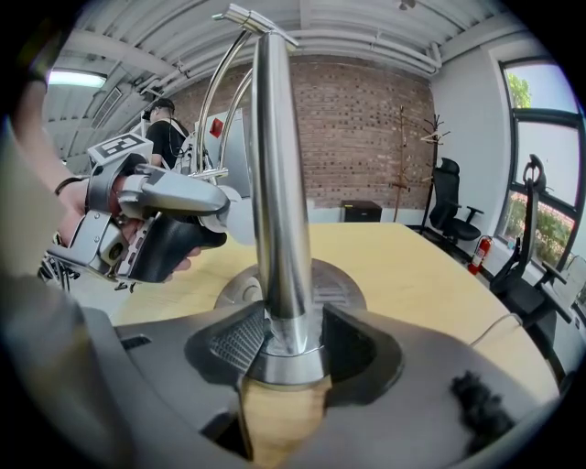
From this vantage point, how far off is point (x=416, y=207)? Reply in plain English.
It's 180.7 centimeters away.
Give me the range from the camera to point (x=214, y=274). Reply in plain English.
About 21.4 centimeters from the camera.
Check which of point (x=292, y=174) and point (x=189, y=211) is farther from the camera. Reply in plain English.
It's point (x=189, y=211).
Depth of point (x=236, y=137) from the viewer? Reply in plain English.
Roughly 104.7 centimeters from the viewpoint.
